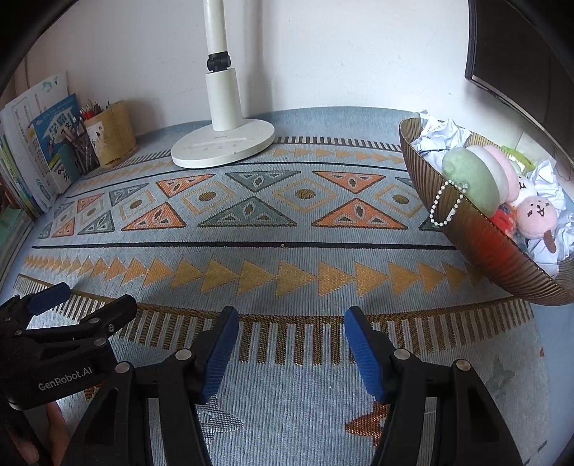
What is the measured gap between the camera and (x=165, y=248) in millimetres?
168

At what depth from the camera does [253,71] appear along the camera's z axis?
27.5 centimetres

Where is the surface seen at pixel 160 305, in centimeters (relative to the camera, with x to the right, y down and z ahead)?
(-9.2, 3.7, 13.5)

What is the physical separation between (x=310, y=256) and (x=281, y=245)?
2.4 centimetres

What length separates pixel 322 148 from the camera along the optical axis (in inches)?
10.75

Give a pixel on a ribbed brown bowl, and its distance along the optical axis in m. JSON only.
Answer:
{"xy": [477, 244], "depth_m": 0.099}

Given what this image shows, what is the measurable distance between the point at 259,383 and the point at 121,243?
7.27 inches

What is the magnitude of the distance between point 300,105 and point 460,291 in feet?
1.204

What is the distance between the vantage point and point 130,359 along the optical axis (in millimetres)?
108

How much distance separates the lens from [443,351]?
107mm

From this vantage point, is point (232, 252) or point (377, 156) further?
point (377, 156)

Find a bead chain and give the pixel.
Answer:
(447,204)

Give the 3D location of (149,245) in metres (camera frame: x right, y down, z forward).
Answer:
(-0.127, -0.008, 0.172)

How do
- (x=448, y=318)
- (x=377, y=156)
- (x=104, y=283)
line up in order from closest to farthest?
(x=448, y=318), (x=104, y=283), (x=377, y=156)

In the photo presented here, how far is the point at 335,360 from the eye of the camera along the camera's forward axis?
0.113m

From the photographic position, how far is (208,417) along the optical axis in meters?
0.091

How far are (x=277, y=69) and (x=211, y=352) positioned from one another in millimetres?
397

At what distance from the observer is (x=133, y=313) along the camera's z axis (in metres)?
0.123

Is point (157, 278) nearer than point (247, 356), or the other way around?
point (247, 356)

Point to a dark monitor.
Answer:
(520, 57)

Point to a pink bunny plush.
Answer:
[540, 215]
